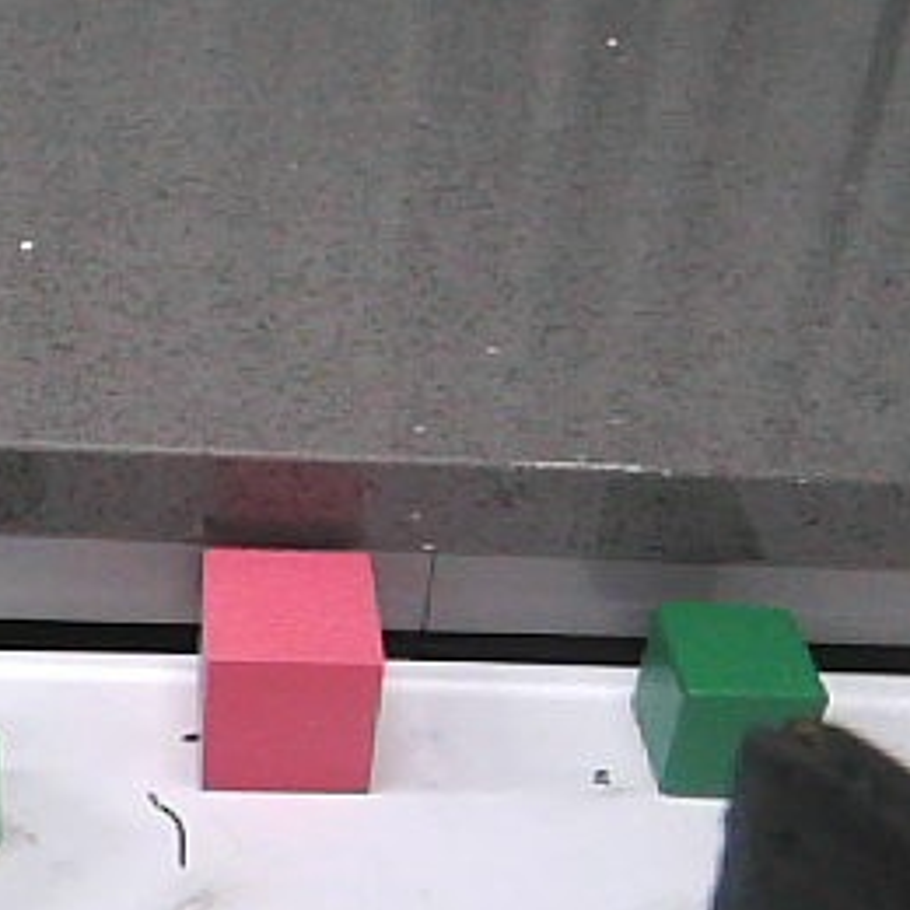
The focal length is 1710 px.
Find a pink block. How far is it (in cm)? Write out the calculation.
Location: (295, 638)
Edge pixels: (294, 554), (294, 789)
Size in pixels = 789 − 554 = 235 px
True size ≈ 8.1 cm
Distance = focal length × true size ÷ size in pixels = 1710 × 8.1 ÷ 235 = 58.9 cm
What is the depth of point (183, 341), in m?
0.66
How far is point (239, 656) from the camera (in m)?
0.56
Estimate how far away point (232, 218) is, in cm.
75.5
